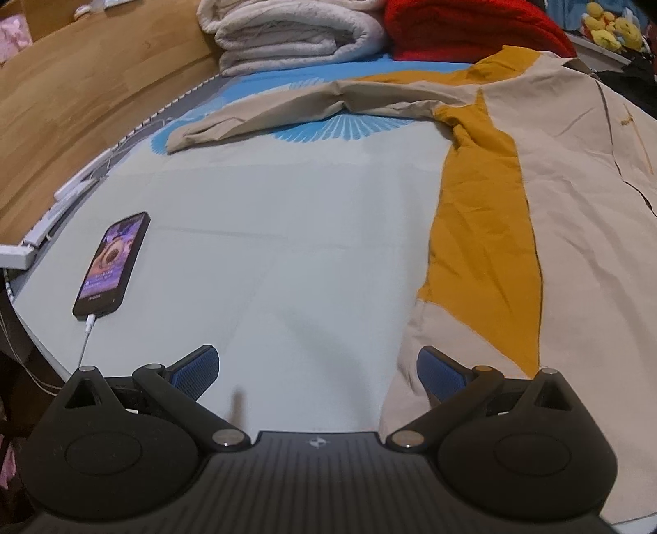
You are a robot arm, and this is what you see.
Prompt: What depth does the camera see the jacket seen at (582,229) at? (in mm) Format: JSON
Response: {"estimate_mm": 196}

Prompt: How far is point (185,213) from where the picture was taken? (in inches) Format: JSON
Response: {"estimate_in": 13.0}

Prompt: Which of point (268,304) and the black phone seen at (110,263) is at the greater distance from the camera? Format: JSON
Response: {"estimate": "black phone seen at (110,263)"}

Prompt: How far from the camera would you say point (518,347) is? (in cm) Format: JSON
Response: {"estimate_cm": 15.3}

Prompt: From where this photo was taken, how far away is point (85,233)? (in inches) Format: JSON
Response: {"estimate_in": 14.3}

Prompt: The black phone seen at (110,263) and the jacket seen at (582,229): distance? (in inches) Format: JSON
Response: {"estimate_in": 19.0}

